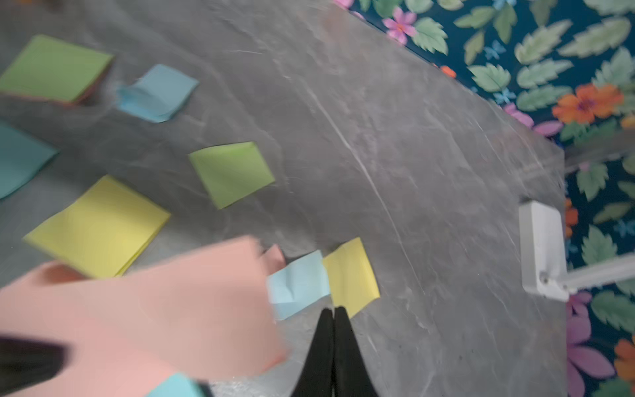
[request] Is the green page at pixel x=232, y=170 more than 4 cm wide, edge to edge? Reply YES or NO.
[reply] YES
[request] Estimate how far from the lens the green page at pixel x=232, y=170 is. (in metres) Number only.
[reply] 0.281
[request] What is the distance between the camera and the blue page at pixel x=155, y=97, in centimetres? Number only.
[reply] 27.0
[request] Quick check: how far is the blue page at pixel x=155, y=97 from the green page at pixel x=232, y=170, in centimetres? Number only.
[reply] 12.2
